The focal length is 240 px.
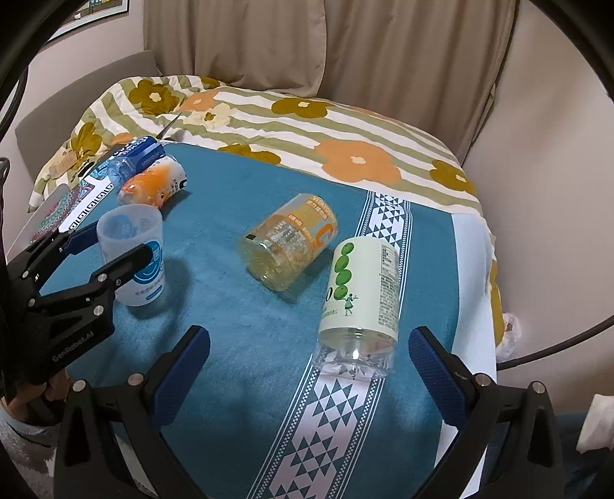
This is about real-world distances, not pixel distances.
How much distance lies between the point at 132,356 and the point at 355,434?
209mm

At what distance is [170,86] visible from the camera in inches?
36.22

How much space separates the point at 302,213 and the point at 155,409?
0.18 meters

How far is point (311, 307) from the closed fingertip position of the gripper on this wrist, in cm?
8.6

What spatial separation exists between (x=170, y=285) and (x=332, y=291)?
0.524 feet

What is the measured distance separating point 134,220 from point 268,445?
0.21 meters

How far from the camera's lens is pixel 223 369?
0.17 metres

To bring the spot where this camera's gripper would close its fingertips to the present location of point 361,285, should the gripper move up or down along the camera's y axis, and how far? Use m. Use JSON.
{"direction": "up", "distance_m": 0.020}

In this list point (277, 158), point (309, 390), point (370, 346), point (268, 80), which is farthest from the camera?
point (268, 80)

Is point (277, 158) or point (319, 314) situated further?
point (277, 158)

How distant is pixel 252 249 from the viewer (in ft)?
0.62

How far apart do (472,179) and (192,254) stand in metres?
1.26

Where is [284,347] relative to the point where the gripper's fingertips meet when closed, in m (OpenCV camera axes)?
(-0.021, 0.036, 0.062)

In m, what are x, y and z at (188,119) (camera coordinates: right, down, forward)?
(-0.508, -0.609, 0.783)

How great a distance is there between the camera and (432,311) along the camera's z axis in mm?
223

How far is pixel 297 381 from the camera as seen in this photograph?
176 millimetres

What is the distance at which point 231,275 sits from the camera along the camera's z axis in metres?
0.22

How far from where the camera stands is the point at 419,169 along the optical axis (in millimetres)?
719

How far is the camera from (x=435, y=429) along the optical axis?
15.3 centimetres

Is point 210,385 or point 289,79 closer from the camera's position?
point 210,385

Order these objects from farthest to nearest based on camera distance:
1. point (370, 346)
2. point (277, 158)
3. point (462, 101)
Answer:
point (462, 101)
point (277, 158)
point (370, 346)

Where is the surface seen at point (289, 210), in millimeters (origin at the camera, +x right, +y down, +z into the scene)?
(-16, -44, 201)

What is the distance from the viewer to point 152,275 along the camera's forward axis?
0.541 ft

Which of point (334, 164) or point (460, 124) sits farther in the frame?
point (460, 124)

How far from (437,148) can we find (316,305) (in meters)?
1.05

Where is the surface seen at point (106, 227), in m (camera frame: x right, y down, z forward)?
(-0.171, -0.029, 0.145)

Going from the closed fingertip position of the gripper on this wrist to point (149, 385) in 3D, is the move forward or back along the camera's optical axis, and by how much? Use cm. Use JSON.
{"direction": "back", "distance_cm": 7.0}
